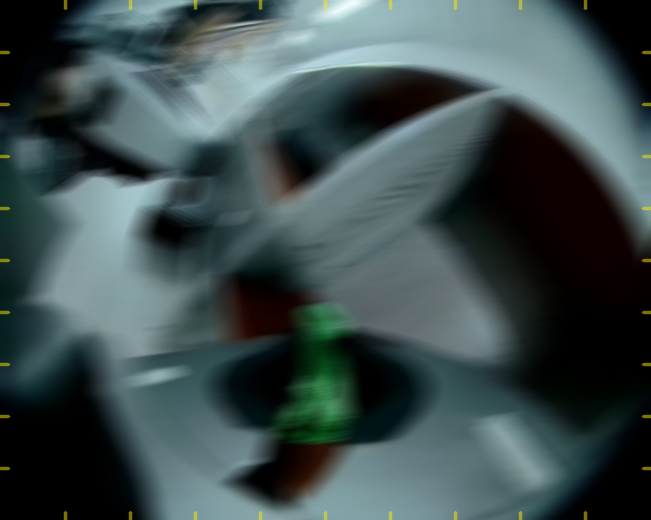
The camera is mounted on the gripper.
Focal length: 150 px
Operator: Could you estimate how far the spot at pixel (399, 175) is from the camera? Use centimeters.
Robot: 9.2
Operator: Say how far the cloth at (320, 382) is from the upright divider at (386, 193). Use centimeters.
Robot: 13.0
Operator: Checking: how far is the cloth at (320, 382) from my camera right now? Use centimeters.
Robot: 7.2
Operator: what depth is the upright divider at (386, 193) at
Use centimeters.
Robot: 10.3
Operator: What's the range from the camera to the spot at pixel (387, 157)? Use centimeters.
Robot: 7.7
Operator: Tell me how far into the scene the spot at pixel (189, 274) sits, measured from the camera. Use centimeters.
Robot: 30.6
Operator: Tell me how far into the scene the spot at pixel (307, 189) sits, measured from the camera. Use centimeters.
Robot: 8.7
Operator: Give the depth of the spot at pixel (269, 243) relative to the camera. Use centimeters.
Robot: 9.9
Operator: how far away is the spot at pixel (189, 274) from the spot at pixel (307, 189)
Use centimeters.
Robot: 40.2
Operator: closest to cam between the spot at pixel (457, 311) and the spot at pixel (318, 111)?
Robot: spot at pixel (457, 311)
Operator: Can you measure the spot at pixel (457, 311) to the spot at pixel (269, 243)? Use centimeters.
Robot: 19.6
